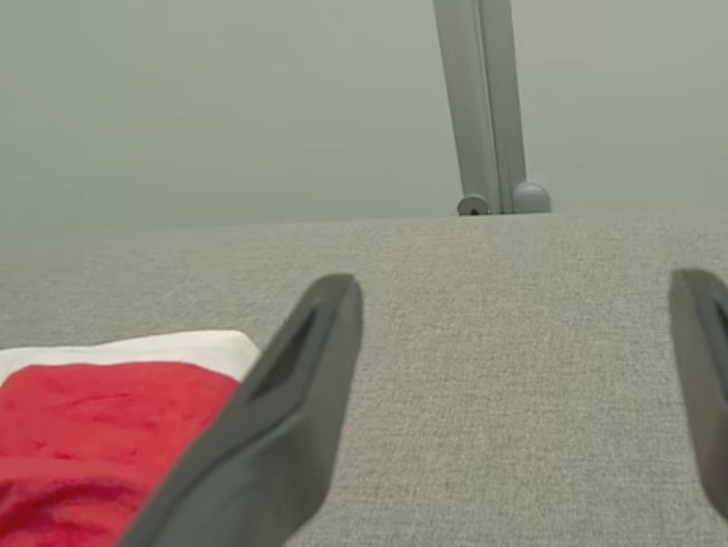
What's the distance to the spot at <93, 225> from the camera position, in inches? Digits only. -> 38.2
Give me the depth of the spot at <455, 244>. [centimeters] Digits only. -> 47.2
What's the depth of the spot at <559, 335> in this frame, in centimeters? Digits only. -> 36.7
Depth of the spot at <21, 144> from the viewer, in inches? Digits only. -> 37.0
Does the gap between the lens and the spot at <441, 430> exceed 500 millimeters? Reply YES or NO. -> NO.
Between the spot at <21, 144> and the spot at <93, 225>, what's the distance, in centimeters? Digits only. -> 11.8
